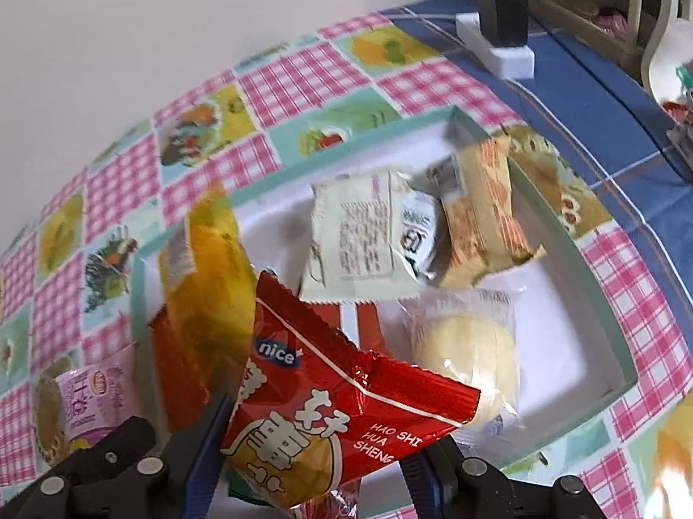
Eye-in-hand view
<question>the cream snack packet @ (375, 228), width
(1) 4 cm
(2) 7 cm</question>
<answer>(2)</answer>
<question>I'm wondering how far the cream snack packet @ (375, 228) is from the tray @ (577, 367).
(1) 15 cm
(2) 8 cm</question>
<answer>(1)</answer>
